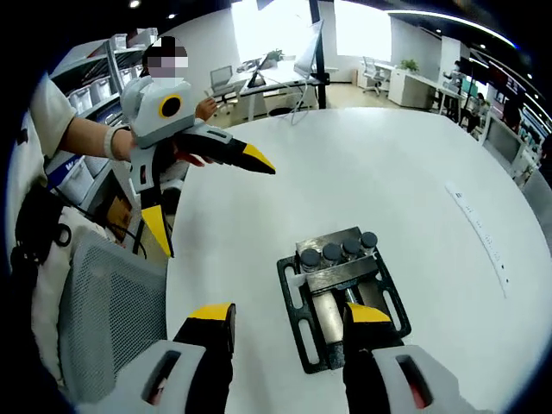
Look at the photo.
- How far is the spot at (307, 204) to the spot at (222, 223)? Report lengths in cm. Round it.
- Around 15 cm.
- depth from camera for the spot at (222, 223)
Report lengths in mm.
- Looks like 297 mm.
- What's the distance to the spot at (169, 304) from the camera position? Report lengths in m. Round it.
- Roughly 0.22 m.
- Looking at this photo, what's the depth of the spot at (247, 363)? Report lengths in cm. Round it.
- The depth is 16 cm.
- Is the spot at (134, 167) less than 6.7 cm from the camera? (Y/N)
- N
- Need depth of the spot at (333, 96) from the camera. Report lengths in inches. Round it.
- About 104 in from the camera.
